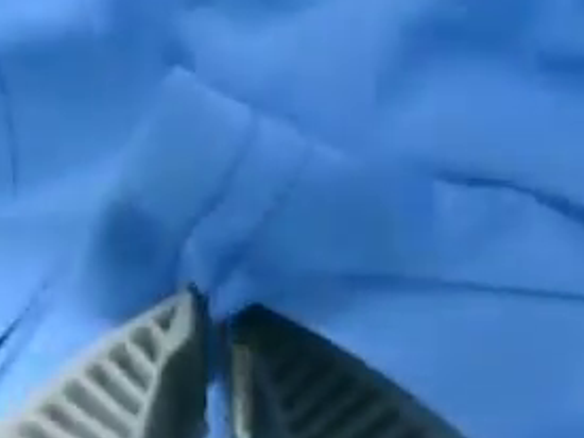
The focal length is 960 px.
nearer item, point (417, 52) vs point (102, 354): point (102, 354)
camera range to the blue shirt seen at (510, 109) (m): 0.162
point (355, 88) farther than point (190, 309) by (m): 0.034
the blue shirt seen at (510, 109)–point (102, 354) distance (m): 0.083
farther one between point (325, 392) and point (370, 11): point (370, 11)
